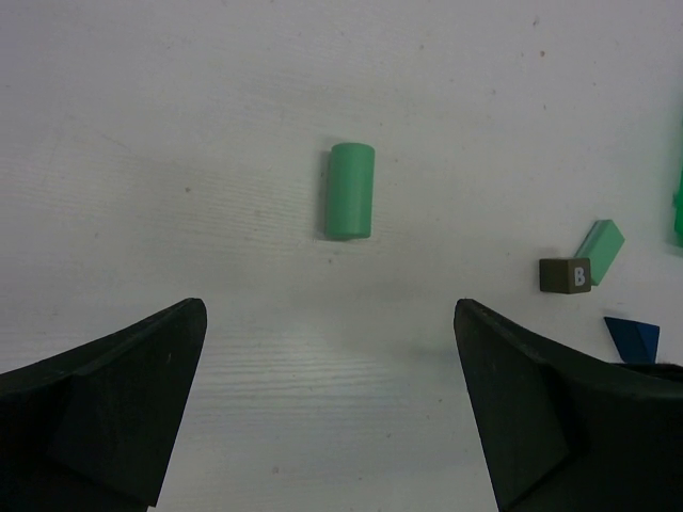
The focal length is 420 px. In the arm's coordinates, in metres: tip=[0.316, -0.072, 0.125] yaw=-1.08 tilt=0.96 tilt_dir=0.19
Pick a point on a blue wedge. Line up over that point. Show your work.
Blue wedge: pixel (635, 336)
Spot straight below the gripper: (256, 307)
Offset right in the image: about 0.349 m
Offset up in the image: about -0.035 m
Image right, in the arm's axes = (cos(yaw), sin(yaw)) = (cos(-1.08), sin(-1.08)) = (0.471, -0.882)
Image up, in the arm's axes = (-sin(yaw), cos(yaw)) = (0.882, 0.471)
Move = offset right * image right + offset up * image up = 0.349 * (0.471, -0.882) + (-0.035) * (0.882, 0.471) = (0.134, -0.324) m
Target = tip + move = (0.316, -0.072) + (0.134, -0.324) = (0.450, -0.396) m
Distance to move = sqrt(0.134^2 + (-0.324)^2) = 0.351 m
Lined up before moving (within 0.02 m)? 0.351 >= 0.02, so no
